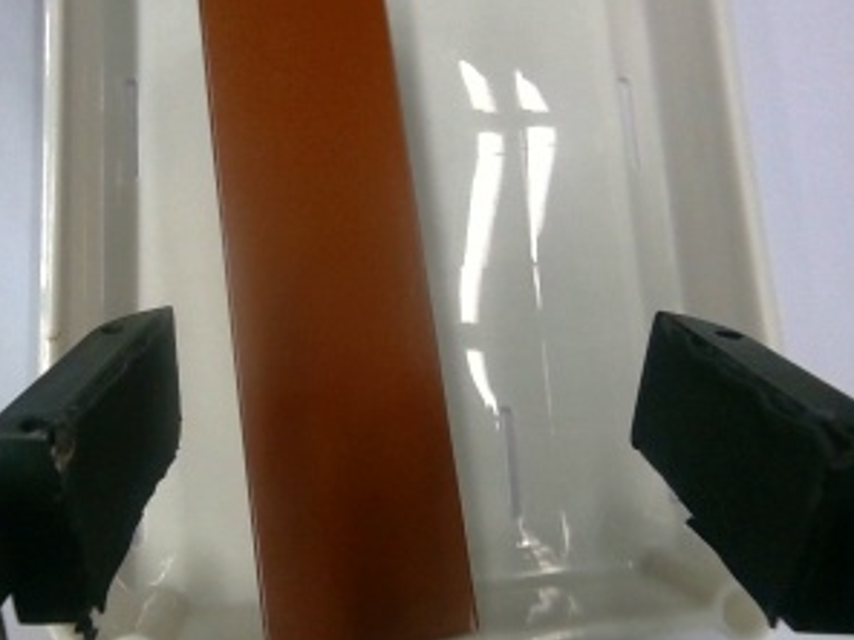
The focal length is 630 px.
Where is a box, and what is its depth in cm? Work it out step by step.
Position in the image: (327, 332)
Endpoints: (232, 321), (429, 296)
Apparent size = sqrt((429 - 232)**2 + (321 - 296)**2) = 199 px
True size ~ 4.7 cm
Depth = focal length * true size / apparent size = 630 * 4.7 / 199 = 14.9 cm
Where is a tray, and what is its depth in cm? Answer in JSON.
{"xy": [601, 263], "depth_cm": 21.5}
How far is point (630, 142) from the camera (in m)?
0.221
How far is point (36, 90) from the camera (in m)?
0.208
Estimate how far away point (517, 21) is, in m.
0.225
